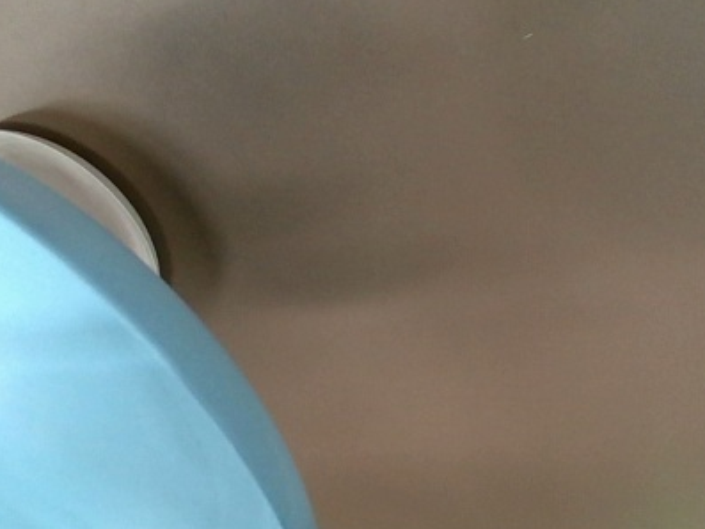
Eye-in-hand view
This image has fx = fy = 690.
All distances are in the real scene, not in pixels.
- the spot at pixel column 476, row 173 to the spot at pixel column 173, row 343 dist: 33 centimetres
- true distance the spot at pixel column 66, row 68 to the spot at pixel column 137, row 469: 38 centimetres
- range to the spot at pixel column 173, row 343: 13 centimetres
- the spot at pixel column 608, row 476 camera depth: 53 centimetres
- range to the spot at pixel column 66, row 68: 47 centimetres
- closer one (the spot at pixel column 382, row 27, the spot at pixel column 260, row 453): The spot at pixel column 260, row 453
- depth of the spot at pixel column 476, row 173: 43 centimetres
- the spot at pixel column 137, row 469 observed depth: 17 centimetres
